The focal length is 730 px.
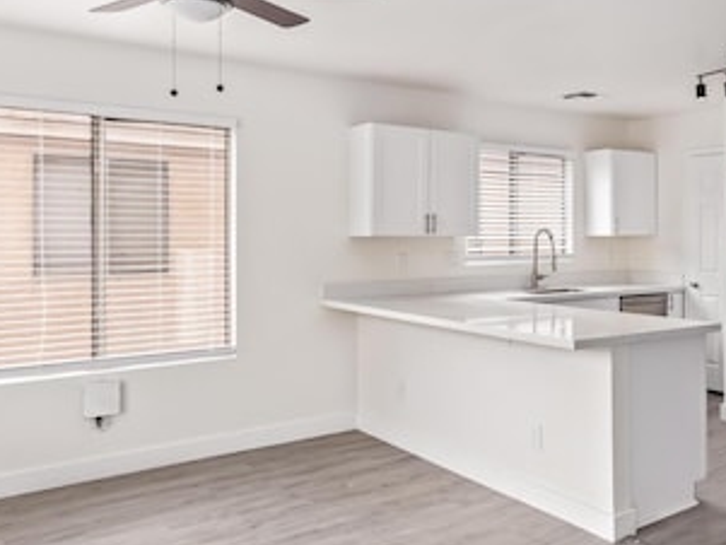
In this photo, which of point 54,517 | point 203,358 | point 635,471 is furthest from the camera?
point 203,358

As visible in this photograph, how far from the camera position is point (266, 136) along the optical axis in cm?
490

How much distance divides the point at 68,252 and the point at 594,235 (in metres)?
4.20

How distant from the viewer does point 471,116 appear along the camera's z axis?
573 cm

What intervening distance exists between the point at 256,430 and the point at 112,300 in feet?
4.00

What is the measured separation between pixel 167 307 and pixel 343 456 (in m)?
1.41

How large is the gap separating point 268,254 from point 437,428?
1.58 meters

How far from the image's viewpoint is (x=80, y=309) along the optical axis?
4518 millimetres

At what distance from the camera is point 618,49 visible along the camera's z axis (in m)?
4.09

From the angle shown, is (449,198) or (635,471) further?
(449,198)

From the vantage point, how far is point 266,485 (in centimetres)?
423

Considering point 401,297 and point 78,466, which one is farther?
point 401,297

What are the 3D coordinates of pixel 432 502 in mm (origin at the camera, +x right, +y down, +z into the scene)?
(384, 1176, 3821)

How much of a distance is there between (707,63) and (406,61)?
6.35ft

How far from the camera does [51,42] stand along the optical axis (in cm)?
431

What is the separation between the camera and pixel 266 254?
495 centimetres

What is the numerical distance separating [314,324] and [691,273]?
133 inches

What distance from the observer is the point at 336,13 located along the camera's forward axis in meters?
3.63

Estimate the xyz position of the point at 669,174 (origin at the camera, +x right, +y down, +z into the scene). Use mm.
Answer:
(2825, -900, 6314)

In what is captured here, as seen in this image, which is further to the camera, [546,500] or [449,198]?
[449,198]

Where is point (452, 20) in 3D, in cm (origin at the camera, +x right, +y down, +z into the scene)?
(47, -130, 365)

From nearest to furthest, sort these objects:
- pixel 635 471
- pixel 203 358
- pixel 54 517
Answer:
pixel 635 471, pixel 54 517, pixel 203 358

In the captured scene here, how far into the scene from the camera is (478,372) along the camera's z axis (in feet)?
13.4
